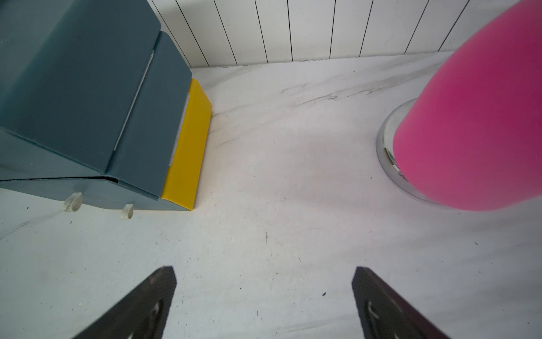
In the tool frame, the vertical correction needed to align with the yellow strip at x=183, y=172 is 42 millimetres down.
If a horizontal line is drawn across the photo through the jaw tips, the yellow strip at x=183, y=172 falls above it.
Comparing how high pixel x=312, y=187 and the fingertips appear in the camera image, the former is higher.
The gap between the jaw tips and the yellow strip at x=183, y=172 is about 228 millimetres.
